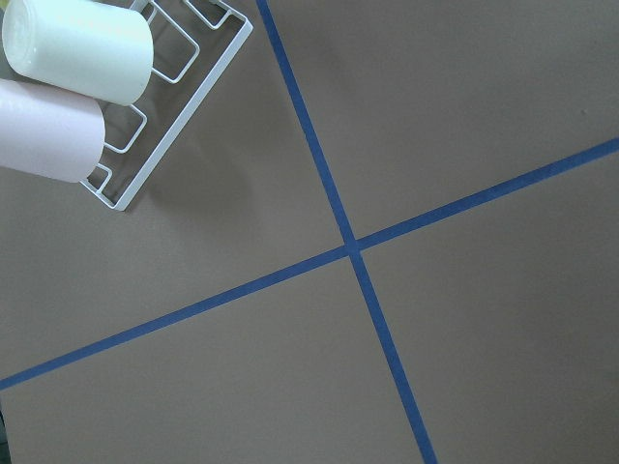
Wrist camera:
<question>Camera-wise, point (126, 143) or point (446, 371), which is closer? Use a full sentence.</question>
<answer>Comparing point (126, 143) and point (446, 371), the smaller distance from the camera belongs to point (446, 371).</answer>
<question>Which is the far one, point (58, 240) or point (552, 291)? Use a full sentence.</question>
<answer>Between point (58, 240) and point (552, 291), the more distant from the lens is point (58, 240).</answer>
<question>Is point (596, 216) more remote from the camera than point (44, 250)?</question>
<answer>No</answer>
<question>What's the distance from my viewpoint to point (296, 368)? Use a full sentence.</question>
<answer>The z-distance from the camera to point (296, 368) is 38.3 cm.</answer>
